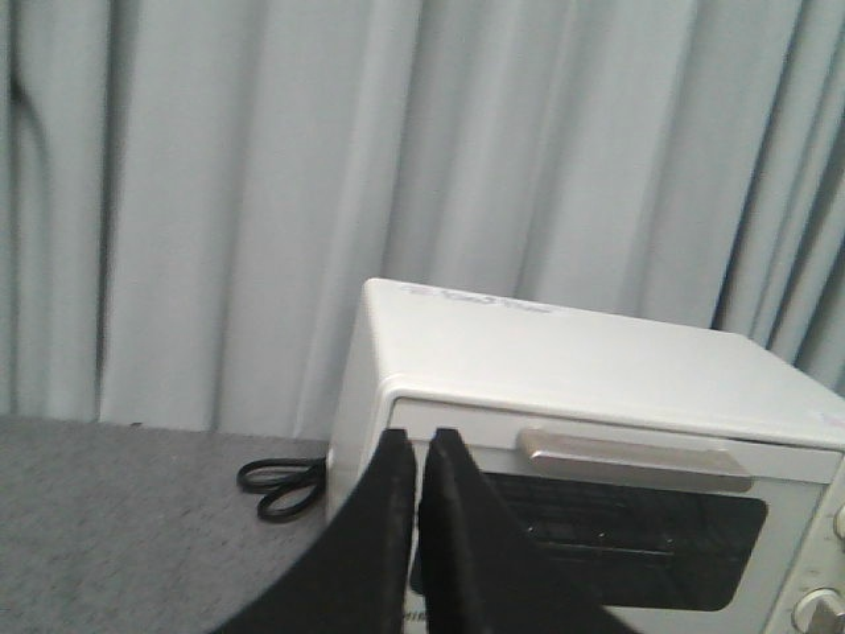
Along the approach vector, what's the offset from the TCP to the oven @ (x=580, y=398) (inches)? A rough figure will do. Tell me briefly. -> Roughly 9 inches.
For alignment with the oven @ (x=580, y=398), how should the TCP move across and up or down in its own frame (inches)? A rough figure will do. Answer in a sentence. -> Go 4 inches right and 5 inches down.
